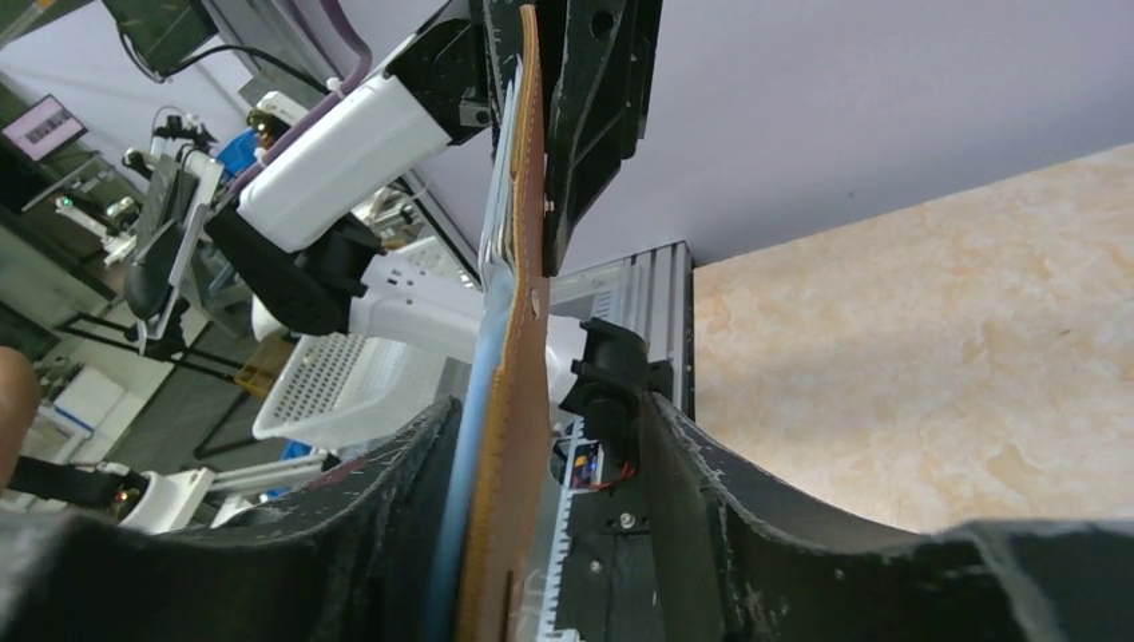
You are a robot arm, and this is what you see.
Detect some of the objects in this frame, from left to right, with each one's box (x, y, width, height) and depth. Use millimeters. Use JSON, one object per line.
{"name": "monitor", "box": [3, 95, 84, 67], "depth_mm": 2897}
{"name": "white plastic basket", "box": [253, 237, 208, 212], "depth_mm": 901}

